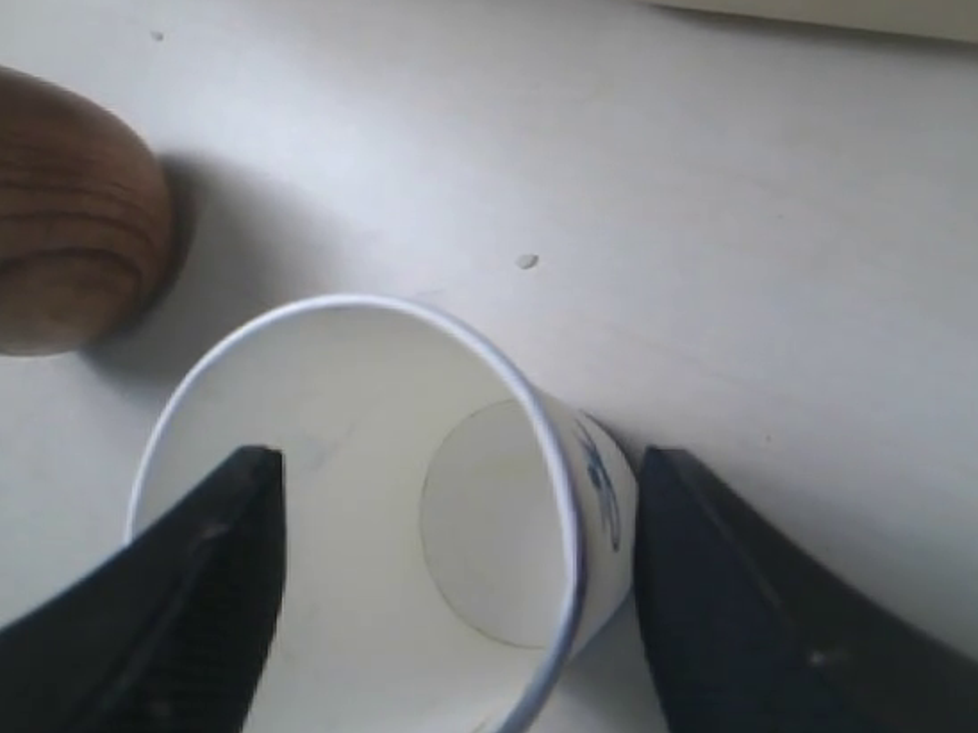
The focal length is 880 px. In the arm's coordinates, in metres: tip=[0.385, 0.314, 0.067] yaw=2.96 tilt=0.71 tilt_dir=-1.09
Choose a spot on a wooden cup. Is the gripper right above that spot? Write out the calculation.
Wooden cup: at (36, 214)
Where the gripper would land: (633, 485)
Gap right in the image ≈ -0.127 m
Gap up in the image ≈ 0.060 m
Image right, in the arm's axes = (cos(yaw), sin(yaw)) = (cos(2.96), sin(2.96)) = (-0.984, 0.181)
Image up, in the arm's axes = (-sin(yaw), cos(yaw)) = (-0.181, -0.984)
Move = gap right × image right + gap up × image up = -0.127 × (-0.984, 0.181) + 0.060 × (-0.181, -0.984) = (0.114, -0.082) m
New position = tip + move = (0.385, 0.314) + (0.114, -0.082) = (0.499, 0.232) m
Length of the move = √(0.114² + (-0.082)²) = 0.140 m
Lined up (within 0.02 m)? 0.140 ≥ 0.02, so no
